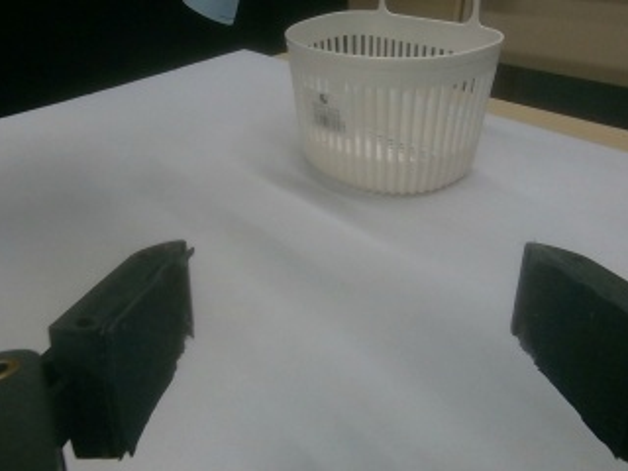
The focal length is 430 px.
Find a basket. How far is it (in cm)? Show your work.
Location: (393, 101)
Endpoints: (295, 97), (489, 97)
Apparent span = 489 - 295 = 194 px
True span ≈ 14.3 cm
Distance from the camera = focal length * true span / apparent span = 430 * 14.3 / 194 = 31.7 cm
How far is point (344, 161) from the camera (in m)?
0.324
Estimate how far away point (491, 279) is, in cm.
25.4
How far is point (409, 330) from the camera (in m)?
0.226
